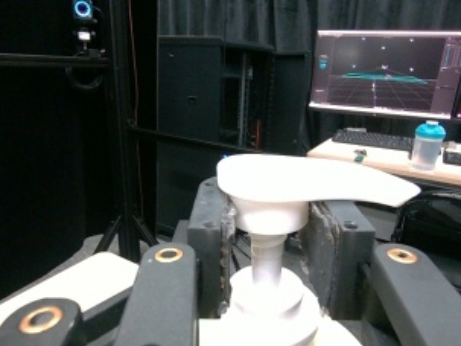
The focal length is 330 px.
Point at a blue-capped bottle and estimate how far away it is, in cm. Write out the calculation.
Location: (428, 148)
Edges: (421, 168), (433, 122)
Size in the image = √((433 − 421)² + (168 − 122)²) = 48 px
Real size ≈ 15.7 cm
Depth = focal length × real size / size in the image = 330 × 15.7 / 48 = 107.9 cm
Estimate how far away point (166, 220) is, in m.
1.893
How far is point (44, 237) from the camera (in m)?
1.479
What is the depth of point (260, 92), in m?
2.079
